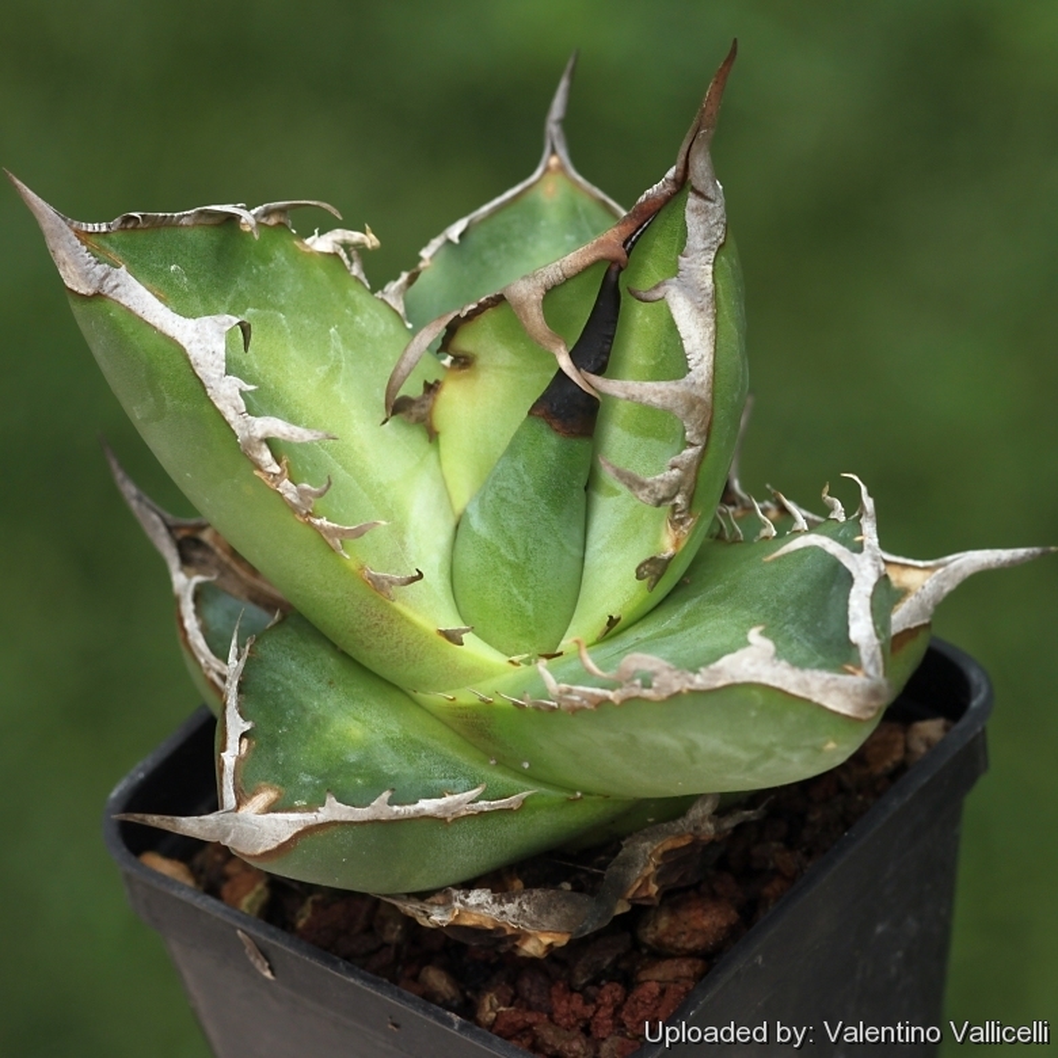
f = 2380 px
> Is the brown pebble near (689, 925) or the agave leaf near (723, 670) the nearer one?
agave leaf
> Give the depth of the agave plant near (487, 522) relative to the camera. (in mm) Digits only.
211
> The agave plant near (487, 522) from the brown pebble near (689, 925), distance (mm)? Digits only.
43
